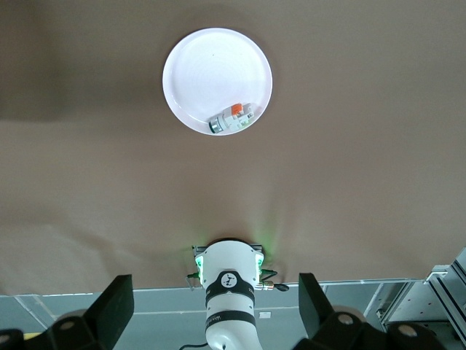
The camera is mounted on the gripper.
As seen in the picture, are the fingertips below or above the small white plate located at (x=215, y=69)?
Below

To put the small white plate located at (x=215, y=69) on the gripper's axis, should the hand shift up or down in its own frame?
Up

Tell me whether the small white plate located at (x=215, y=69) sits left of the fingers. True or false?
True

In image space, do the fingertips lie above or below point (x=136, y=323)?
Above

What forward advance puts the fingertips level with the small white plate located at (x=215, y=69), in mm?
~331 mm

